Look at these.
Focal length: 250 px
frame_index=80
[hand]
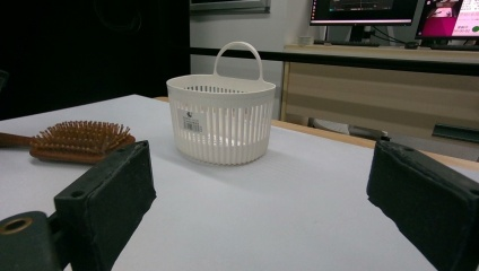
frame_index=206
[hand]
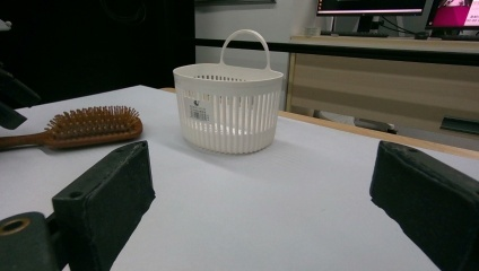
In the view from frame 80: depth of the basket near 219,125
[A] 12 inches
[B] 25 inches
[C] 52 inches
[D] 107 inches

A

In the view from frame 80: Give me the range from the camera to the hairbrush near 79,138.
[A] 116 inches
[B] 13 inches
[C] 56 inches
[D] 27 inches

B

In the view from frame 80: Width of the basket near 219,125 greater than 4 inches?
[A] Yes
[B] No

A

